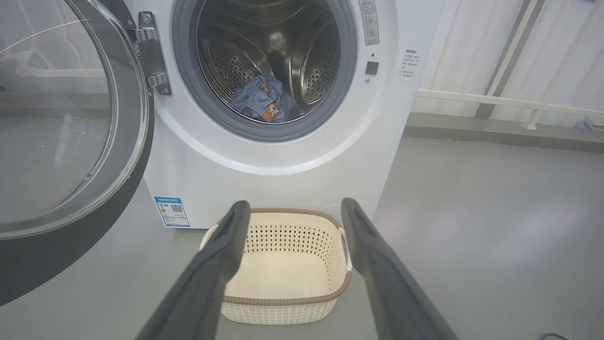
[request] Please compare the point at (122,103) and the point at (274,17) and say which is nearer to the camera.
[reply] The point at (122,103)
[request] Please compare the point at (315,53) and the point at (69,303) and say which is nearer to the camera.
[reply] The point at (69,303)
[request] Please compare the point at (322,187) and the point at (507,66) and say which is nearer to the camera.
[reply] The point at (322,187)
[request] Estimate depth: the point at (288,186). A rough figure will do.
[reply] 0.56m
